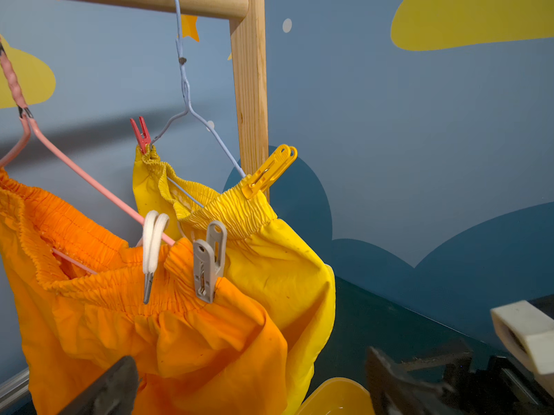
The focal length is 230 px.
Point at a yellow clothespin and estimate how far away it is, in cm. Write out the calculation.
Location: (285, 154)
Opposite edges: (246, 197), (292, 147)
Apparent size = √((292 − 246)² + (197 − 147)²) = 68 px
True size ≈ 6.1 cm
Distance = focal length × true size ÷ apparent size = 230 × 6.1 ÷ 68 = 20.6 cm
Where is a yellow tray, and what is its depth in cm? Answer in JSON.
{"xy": [340, 396], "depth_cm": 39.9}
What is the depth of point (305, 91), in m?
0.550
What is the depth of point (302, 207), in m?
0.709
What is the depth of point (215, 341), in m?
0.159
